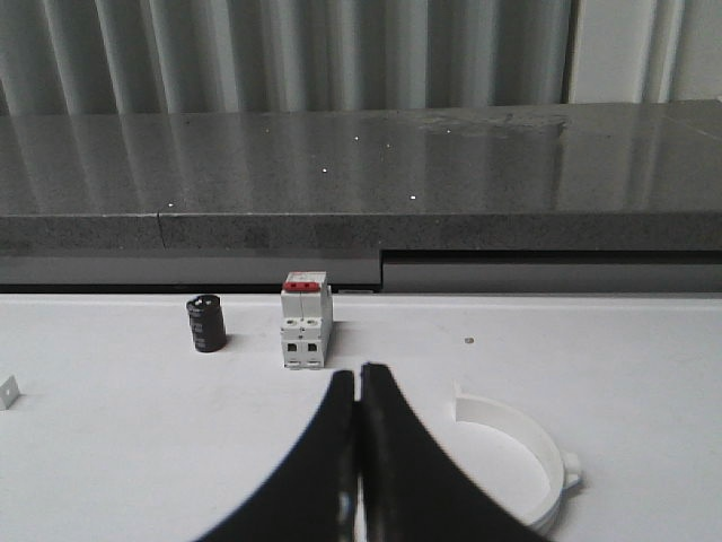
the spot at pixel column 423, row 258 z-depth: 23.7 inches
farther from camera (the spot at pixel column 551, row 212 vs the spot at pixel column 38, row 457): the spot at pixel column 551, row 212
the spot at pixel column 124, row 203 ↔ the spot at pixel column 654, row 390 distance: 21.3 inches
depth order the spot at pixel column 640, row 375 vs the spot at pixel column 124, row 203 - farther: the spot at pixel column 124, row 203
